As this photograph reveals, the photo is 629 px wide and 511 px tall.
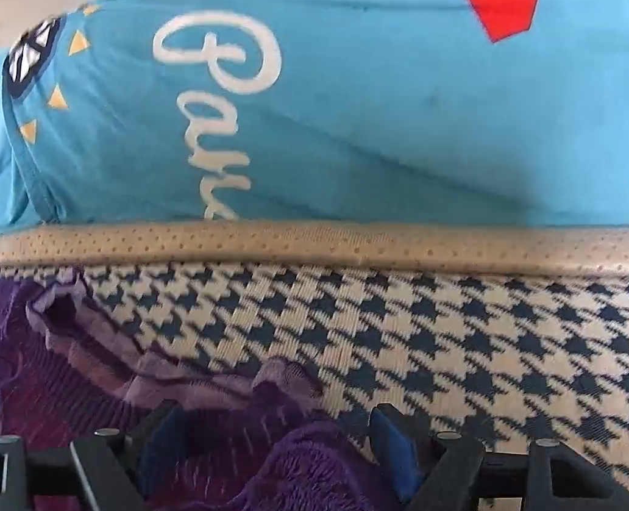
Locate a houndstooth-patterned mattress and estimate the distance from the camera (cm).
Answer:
(547, 369), 17.3 cm

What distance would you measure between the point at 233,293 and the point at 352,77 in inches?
5.50

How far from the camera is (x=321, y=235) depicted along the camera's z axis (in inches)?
10.25

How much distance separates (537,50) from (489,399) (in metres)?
0.195

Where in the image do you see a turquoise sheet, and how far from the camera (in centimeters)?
[334,113], 25.6 centimeters

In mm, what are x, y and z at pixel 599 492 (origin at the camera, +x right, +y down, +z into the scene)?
(53, 41, 62)

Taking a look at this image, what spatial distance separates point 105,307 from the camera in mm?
243

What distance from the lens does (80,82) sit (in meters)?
0.276

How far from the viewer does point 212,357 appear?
20.2 cm

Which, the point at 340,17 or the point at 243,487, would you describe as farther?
the point at 340,17

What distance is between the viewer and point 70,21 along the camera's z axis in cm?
27.7

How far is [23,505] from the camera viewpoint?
5.2 centimetres

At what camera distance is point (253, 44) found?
25.2 cm

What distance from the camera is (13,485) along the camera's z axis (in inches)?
2.27

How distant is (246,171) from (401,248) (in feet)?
0.346

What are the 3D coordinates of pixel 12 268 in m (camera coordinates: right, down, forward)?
(-0.243, 0.005, 0.309)

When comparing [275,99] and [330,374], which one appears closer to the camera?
[330,374]

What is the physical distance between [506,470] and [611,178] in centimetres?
23.0

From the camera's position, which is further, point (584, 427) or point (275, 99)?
point (275, 99)
